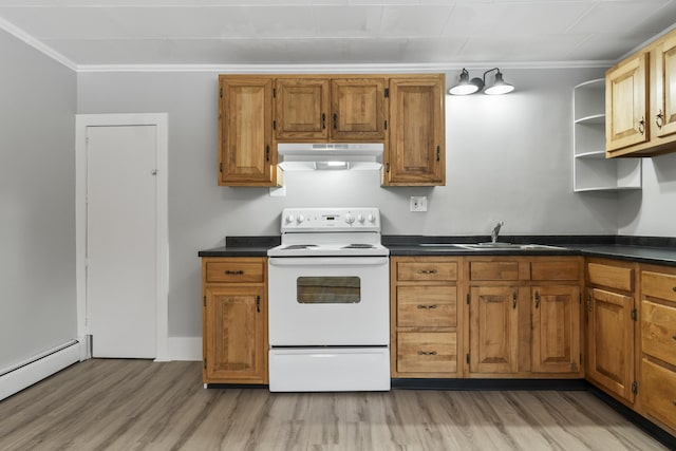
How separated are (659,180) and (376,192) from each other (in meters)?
2.01

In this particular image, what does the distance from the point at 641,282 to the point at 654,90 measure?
1.16 m

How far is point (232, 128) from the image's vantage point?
288cm

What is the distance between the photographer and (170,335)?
10.4 ft

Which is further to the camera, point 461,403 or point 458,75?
point 458,75

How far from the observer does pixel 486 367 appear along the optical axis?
2.53 meters

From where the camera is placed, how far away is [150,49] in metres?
2.89

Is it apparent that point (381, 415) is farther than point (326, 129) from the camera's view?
No

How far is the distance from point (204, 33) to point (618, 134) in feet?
9.52

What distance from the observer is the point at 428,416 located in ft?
7.27

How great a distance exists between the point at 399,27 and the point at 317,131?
2.91ft

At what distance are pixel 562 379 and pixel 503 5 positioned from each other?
94.9 inches

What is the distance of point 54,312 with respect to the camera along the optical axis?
2934 mm

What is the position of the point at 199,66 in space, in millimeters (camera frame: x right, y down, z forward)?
(-1148, -1318, 3176)

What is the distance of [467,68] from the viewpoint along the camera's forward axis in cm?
316

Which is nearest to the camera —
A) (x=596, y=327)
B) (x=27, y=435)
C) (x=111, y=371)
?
(x=27, y=435)

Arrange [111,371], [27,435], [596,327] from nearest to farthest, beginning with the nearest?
[27,435]
[596,327]
[111,371]

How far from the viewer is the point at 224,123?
9.44 feet

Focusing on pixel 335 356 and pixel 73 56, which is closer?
pixel 335 356

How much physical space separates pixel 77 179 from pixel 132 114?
0.70 m

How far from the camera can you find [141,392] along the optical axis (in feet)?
8.44

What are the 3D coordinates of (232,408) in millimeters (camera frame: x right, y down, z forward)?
(-640, 1113, 2340)

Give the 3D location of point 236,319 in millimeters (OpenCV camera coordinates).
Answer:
(-677, 624, 2551)
